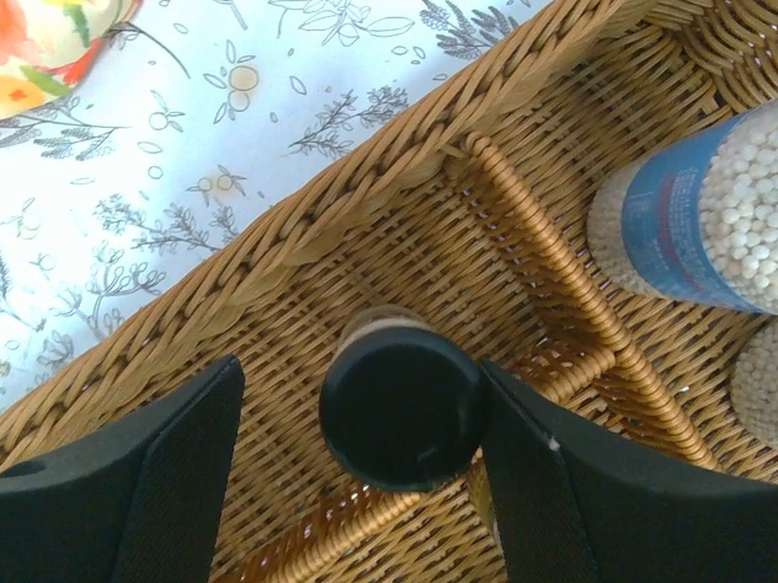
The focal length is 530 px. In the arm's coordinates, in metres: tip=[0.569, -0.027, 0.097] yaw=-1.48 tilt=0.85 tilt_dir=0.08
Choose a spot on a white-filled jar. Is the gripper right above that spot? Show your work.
White-filled jar: pixel (739, 220)
Going straight down, the gripper lands at: (359, 367)
Gap right in the image ≈ 0.091 m
Gap up in the image ≈ 0.038 m
Image right, in the arm's axes = (cos(yaw), sin(yaw)) = (cos(-1.48), sin(-1.48)) = (0.091, -0.996)
Image up, in the arm's axes = (-sin(yaw), cos(yaw)) = (0.996, 0.091)
Move = gap right · image right + gap up · image up = 0.091 · (0.091, -0.996) + 0.038 · (0.996, 0.091) = (0.046, -0.087) m
Goal = tip + move = (0.569, -0.027) + (0.046, -0.087) = (0.615, -0.114) m
Distance to move = √(0.046² + (-0.087)²) = 0.098 m
Lined up (within 0.02 m)? 0.098 ≥ 0.02, so no
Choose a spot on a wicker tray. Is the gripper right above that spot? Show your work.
Wicker tray: pixel (435, 226)
Going straight down, the gripper lands at: (359, 367)
Gap right in the image ≈ 0.033 m
Gap up in the image ≈ 0.048 m
Image right, in the arm's axes = (cos(yaw), sin(yaw)) = (cos(-1.48), sin(-1.48)) = (0.091, -0.996)
Image up, in the arm's axes = (-sin(yaw), cos(yaw)) = (0.996, 0.091)
Move = gap right · image right + gap up · image up = 0.033 · (0.091, -0.996) + 0.048 · (0.996, 0.091) = (0.051, -0.029) m
Goal = tip + move = (0.569, -0.027) + (0.051, -0.029) = (0.620, -0.056) m
Distance to move = √(0.051² + (-0.029)²) = 0.059 m
Lined up (within 0.02 m)? 0.059 ≥ 0.02, so no
